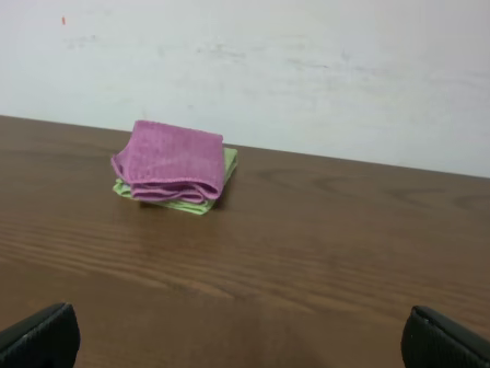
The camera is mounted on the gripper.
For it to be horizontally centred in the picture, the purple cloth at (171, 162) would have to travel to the right.
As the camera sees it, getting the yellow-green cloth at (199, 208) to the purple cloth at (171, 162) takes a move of 3 cm to the left, 6 cm up and 1 cm back.
